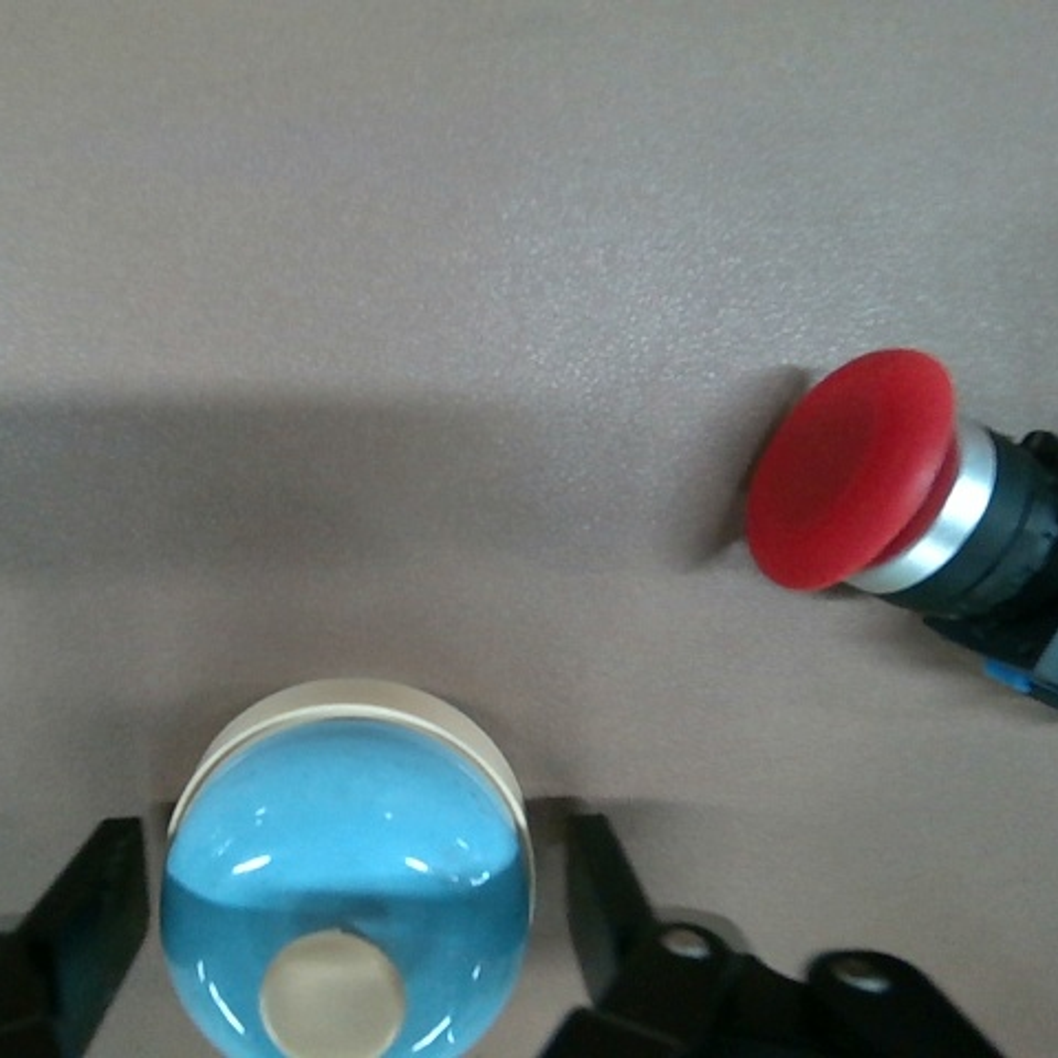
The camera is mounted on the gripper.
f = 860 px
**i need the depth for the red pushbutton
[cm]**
Roughly 11.8 cm.

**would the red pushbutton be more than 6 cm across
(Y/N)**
N

